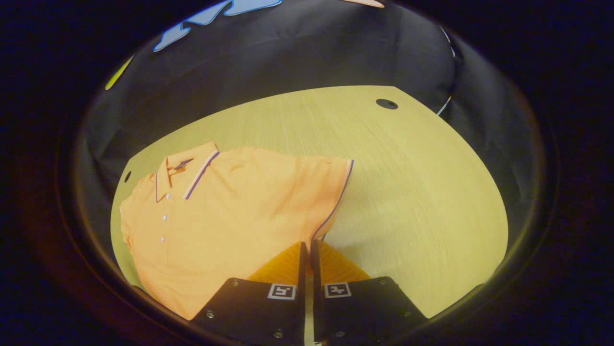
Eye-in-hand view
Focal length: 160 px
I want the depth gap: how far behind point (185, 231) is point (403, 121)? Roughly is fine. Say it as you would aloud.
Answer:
nine centimetres
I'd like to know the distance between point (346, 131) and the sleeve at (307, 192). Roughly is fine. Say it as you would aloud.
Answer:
thirteen centimetres
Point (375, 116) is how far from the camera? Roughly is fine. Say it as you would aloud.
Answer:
twenty-six centimetres
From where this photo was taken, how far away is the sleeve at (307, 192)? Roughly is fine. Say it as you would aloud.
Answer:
seventeen centimetres
